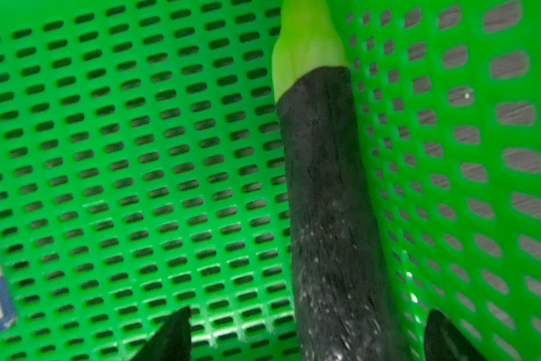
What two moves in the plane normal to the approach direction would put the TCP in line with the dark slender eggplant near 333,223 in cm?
Right by 0.6 cm and up by 2.0 cm.

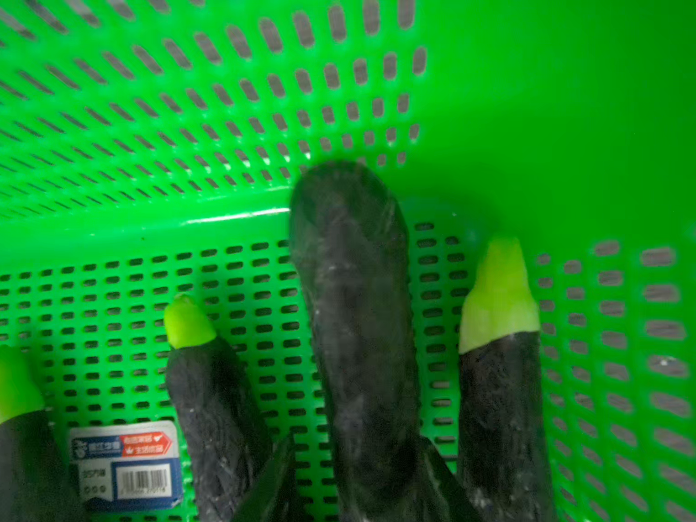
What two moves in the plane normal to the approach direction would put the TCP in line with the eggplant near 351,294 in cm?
Left by 0.3 cm and up by 4.7 cm.

